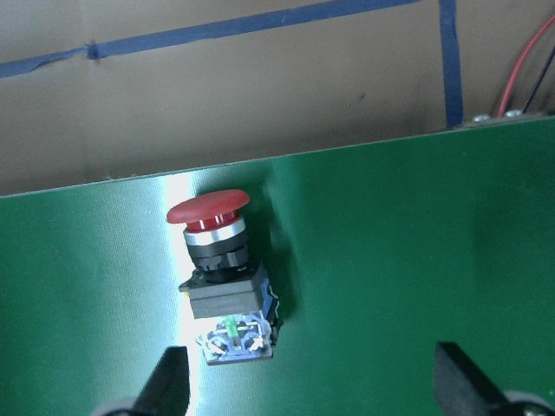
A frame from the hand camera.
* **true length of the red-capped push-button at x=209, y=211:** 3.8cm
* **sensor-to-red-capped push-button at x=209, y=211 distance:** 18.2cm
